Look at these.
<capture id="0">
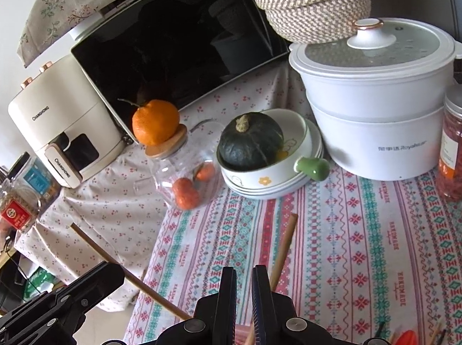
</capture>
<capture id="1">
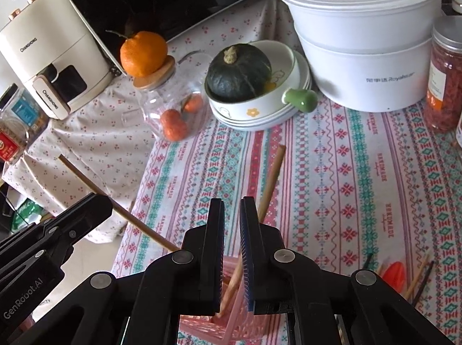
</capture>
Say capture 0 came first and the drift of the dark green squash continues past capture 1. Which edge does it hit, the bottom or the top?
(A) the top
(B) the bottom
A
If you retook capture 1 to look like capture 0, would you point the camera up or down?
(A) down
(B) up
B
